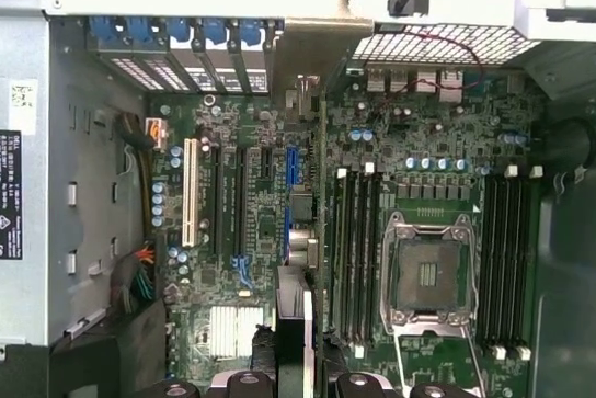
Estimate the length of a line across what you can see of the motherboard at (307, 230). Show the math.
Real size ≈ 31.2 cm
Edge pixels: (152, 222), (532, 243)
Size in pixels = √((532 − 152)² + (243 − 222)²) = 381 px
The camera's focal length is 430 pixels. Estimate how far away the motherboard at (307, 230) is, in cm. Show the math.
Distance from the camera = focal length × real size / size in pixels = 430 × 31.2 / 381 = 35.2 cm
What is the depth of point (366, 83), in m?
0.339
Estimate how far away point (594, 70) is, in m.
0.250
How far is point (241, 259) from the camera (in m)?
0.354
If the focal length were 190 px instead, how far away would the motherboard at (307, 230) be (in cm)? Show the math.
Distance from the camera = focal length × real size / size in pixels = 190 × 31.2 / 381 = 15.6 cm
